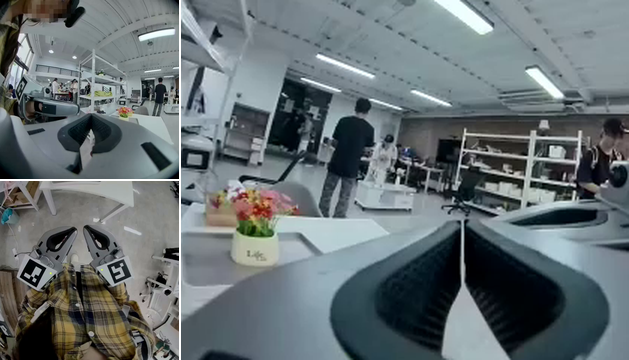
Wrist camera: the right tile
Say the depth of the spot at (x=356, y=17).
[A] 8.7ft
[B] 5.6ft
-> A
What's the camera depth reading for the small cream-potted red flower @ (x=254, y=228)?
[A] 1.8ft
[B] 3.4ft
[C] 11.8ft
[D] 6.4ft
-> A
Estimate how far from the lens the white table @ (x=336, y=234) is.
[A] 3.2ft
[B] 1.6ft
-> A
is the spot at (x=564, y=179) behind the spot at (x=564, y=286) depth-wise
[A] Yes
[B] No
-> A
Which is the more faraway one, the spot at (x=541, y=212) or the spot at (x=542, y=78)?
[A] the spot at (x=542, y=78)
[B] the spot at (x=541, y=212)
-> A
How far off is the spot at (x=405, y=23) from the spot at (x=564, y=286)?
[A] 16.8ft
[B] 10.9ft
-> B
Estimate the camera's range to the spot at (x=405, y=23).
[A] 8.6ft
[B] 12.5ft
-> A
